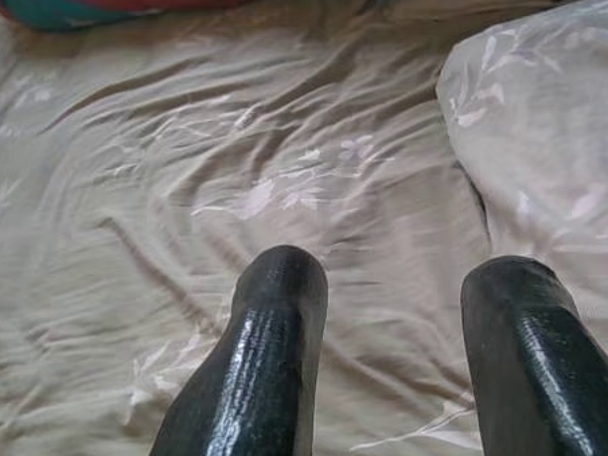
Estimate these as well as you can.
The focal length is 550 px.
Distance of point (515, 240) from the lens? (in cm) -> 38.8 centimetres.
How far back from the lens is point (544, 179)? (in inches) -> 15.7 inches.
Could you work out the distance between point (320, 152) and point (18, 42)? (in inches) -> 27.6 inches.
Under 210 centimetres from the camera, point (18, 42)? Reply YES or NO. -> YES.
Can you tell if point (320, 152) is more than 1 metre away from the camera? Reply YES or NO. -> NO.
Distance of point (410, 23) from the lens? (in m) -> 0.735 metres.
